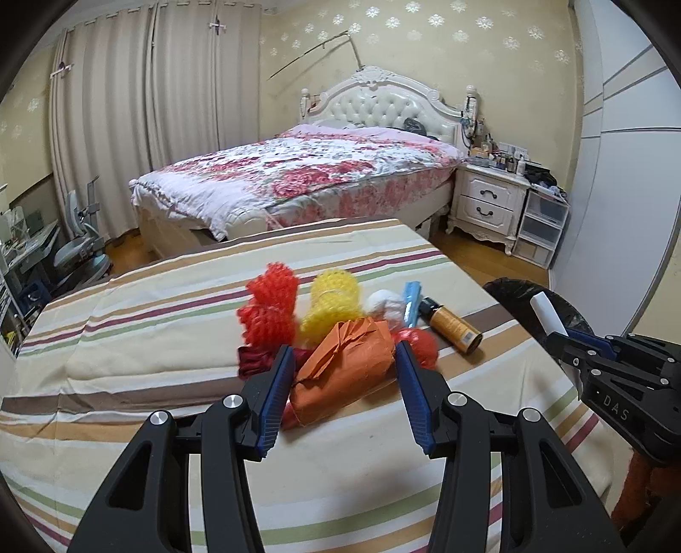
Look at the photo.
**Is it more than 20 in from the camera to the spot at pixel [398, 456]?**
no

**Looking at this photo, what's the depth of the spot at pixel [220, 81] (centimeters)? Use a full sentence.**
The spot at pixel [220, 81] is at a depth of 199.9 cm.

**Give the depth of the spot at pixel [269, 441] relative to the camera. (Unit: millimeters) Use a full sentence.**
Looking through the camera, the spot at pixel [269, 441] is about 68 mm away.

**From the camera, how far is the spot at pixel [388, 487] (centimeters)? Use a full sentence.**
From where the picture was taken, the spot at pixel [388, 487] is about 13.5 cm away.

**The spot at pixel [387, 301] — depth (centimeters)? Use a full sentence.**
The depth of the spot at pixel [387, 301] is 23.2 cm.

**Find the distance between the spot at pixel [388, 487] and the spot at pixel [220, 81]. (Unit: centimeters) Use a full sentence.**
Measured in 3D, the distance from the spot at pixel [388, 487] to the spot at pixel [220, 81] is 336.2 cm.

